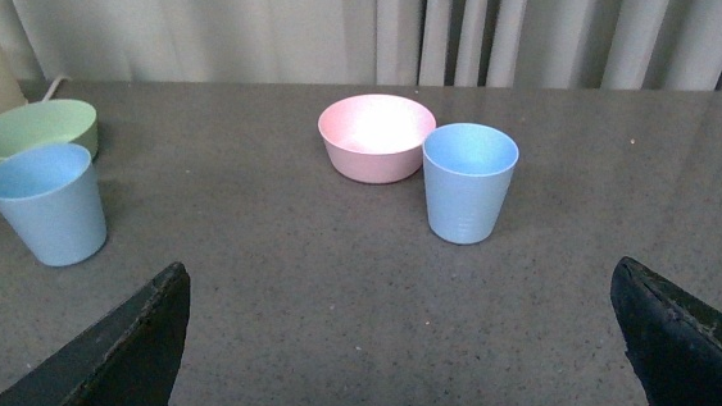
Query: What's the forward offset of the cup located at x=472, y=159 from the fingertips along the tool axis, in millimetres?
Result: Around 316mm to go.
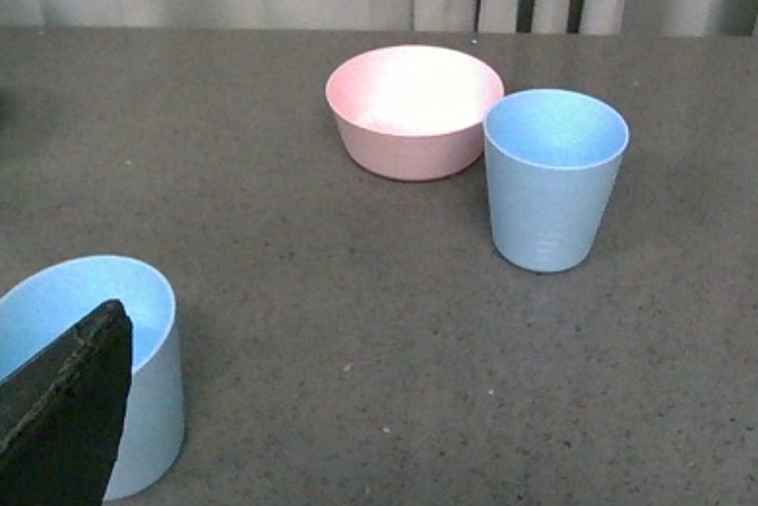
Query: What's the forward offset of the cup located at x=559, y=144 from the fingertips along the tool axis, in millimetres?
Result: Around 318mm to go.
